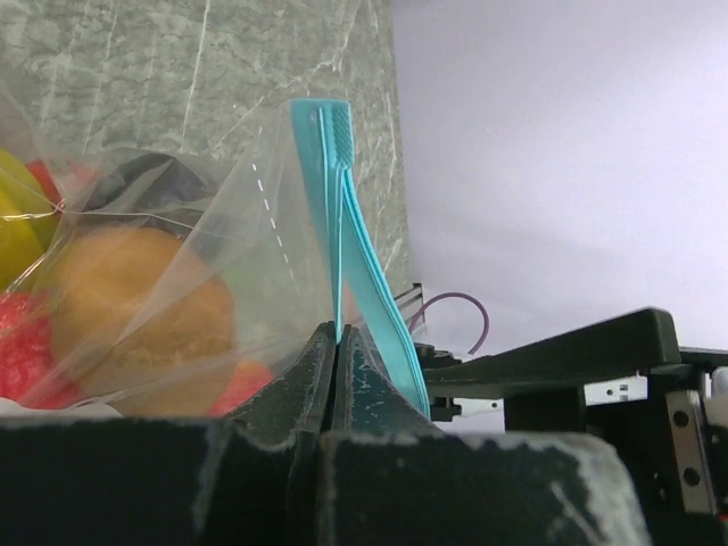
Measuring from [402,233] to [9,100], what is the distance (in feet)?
1.868

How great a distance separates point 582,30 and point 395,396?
2.386 ft

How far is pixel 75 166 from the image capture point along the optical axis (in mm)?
316

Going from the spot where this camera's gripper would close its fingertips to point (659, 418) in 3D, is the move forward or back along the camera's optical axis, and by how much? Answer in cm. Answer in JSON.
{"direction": "forward", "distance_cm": 3.9}

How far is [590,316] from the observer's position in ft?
2.365

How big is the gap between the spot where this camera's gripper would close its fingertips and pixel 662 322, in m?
0.118

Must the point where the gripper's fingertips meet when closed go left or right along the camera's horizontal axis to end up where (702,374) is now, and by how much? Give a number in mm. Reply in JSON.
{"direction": "right", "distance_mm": 134}

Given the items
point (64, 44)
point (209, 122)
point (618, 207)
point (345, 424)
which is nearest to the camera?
point (345, 424)

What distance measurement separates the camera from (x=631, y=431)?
19.8 cm

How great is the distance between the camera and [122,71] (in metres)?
0.345

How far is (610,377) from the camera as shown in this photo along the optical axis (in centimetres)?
18.5

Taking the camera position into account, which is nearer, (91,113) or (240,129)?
(91,113)

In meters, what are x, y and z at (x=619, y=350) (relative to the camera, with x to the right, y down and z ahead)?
(0.095, 0.029, 0.182)

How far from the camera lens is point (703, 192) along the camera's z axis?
63.0 centimetres

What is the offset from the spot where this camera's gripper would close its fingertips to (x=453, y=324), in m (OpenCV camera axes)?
(0.156, 0.069, 0.678)

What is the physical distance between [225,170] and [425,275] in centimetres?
46.3

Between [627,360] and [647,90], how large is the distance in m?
0.597

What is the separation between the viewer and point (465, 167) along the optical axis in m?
0.762

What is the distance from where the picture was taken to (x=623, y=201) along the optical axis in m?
0.674

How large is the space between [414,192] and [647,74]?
0.358 meters

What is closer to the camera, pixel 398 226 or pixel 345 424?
pixel 345 424

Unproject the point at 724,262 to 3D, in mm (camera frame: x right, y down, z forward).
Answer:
(468, -14, 634)

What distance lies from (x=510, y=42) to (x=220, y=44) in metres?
0.450

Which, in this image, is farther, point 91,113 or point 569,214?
point 569,214

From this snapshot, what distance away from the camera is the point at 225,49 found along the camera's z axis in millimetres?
438

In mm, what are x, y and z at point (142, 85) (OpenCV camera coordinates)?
(-164, -139, 362)

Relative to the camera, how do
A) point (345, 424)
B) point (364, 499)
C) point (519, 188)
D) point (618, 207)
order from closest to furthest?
point (364, 499) → point (345, 424) → point (618, 207) → point (519, 188)
